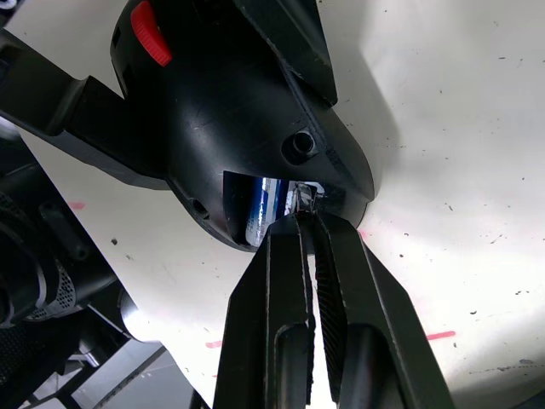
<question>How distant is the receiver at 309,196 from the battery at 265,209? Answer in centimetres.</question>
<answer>1.6 centimetres</answer>
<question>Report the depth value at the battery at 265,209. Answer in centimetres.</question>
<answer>11.1 centimetres</answer>
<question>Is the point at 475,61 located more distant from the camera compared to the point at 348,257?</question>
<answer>Yes</answer>
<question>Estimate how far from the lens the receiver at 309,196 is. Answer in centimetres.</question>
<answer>10.5 centimetres</answer>
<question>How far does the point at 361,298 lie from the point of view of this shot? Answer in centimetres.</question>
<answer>6.2 centimetres</answer>
